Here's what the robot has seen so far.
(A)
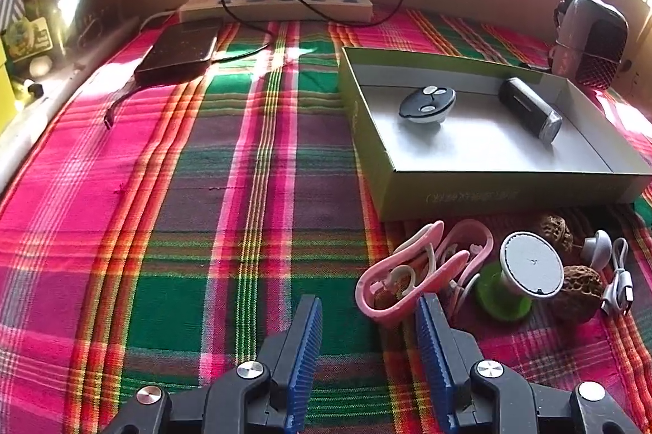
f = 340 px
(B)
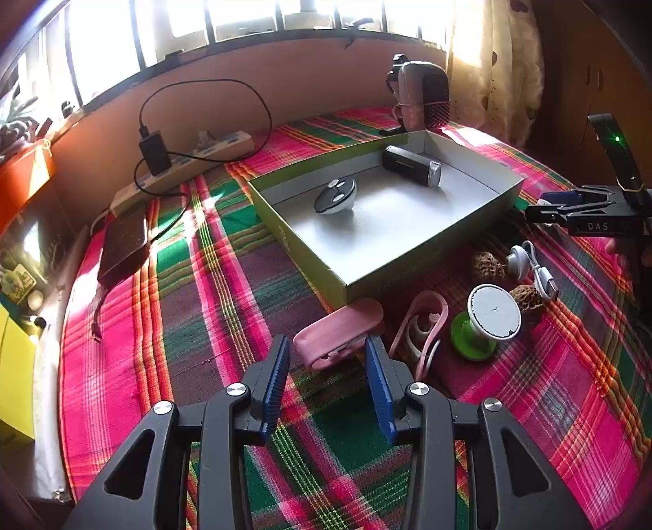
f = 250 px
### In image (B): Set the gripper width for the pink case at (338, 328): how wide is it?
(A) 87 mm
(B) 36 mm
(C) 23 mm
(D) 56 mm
(C) 23 mm

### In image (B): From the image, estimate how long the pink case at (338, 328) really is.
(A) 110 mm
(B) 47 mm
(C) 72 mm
(B) 47 mm

